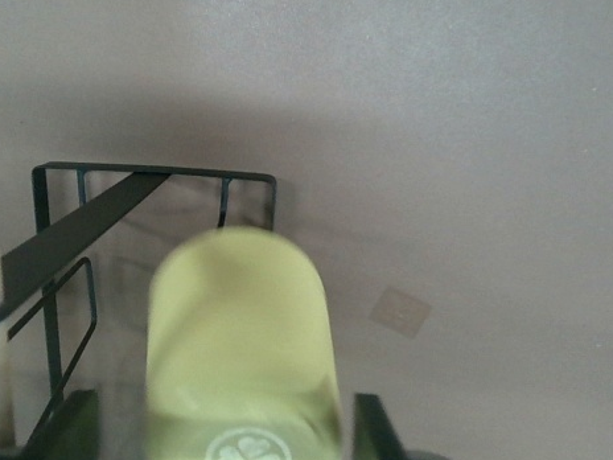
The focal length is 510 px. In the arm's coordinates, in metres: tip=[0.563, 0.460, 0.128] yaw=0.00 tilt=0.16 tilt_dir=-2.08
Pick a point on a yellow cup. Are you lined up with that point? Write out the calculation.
Yellow cup: at (241, 387)
Where the gripper would land: (229, 411)
Gap right in the picture: about 0.005 m
Gap up in the picture: about 0.017 m
Picture right, in the arm's axes = (cos(yaw), sin(yaw)) = (cos(0.00), sin(0.00)) = (1.000, 0.000)
Picture up, in the arm's axes = (-sin(yaw), cos(yaw)) = (0.000, 1.000)
Move = gap right * picture right + gap up * picture up = 0.005 * (1.000, 0.000) + 0.017 * (0.000, 1.000) = (0.005, 0.017) m
New position = tip + move = (0.563, 0.460) + (0.005, 0.017) = (0.568, 0.477) m
Distance to move = sqrt(0.005^2 + 0.017^2) = 0.018 m
Lined up (within 0.02 m)? 0.018 < 0.02, so yes
